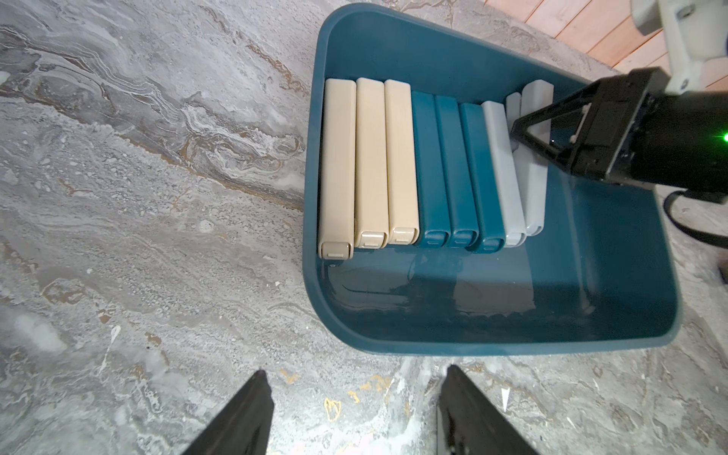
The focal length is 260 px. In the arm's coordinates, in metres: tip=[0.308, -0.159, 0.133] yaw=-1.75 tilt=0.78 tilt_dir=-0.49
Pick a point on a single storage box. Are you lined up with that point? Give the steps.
Single storage box: at (512, 316)
Spot straight below the gripper: (315, 338)
Offset right in the image: about 0.196 m
Offset up in the image: about 0.013 m
Image right, in the arm's axes = (cos(yaw), sin(yaw)) = (cos(-1.75), sin(-1.75)) = (-0.178, -0.984)
Image up, in the arm's axes = (-sin(yaw), cos(yaw)) = (0.984, -0.178)
Move = offset right * image right + offset up * image up = 0.196 * (-0.178, -0.984) + 0.013 * (0.984, -0.178) = (-0.022, -0.195) m
Target = tip + move = (0.308, -0.159) + (-0.022, -0.195) = (0.286, -0.354) m
Distance to move = sqrt((-0.022)^2 + (-0.195)^2) = 0.196 m
Lined up (within 0.02 m)? 0.196 >= 0.02, so no
